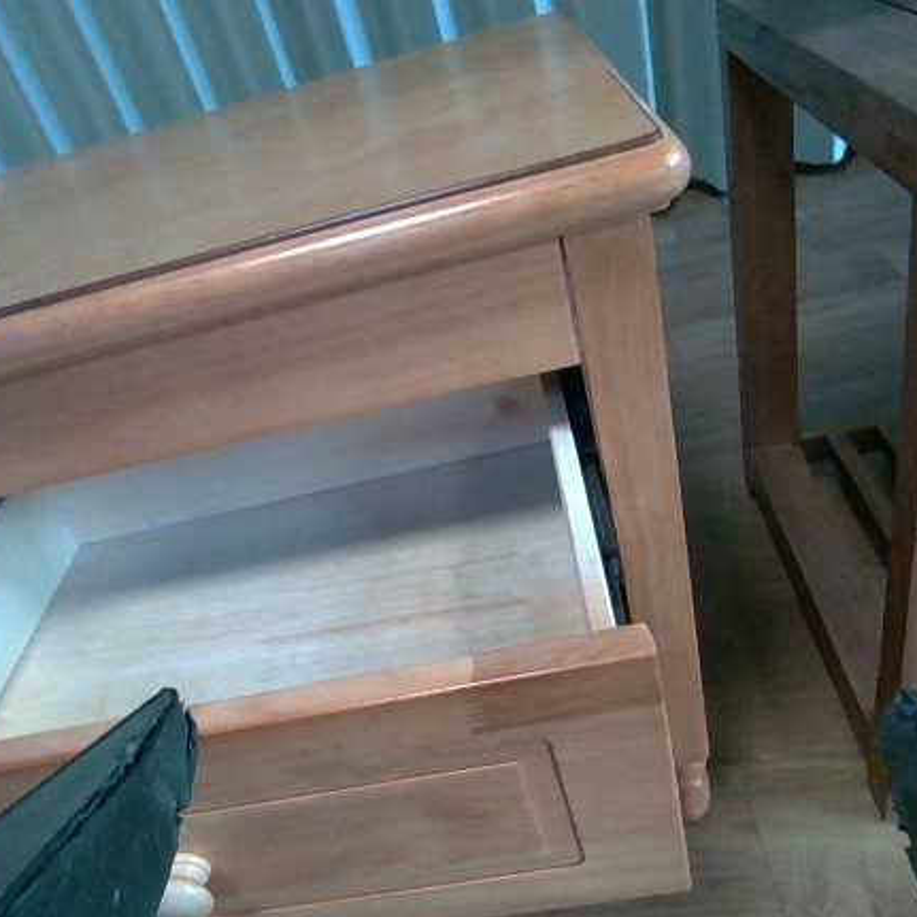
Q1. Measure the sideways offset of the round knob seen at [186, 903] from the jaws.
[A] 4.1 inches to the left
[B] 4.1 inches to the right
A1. A

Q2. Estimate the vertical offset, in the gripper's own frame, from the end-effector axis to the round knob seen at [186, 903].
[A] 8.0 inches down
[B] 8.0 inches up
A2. A

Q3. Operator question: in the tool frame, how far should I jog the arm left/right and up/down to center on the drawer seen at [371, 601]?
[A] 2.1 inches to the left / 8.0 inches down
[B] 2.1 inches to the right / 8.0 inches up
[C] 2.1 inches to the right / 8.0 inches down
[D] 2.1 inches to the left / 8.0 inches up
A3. A

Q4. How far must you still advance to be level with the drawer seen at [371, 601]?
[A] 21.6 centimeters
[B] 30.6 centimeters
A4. B

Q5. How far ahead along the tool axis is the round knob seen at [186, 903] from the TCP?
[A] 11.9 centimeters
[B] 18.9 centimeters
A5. A

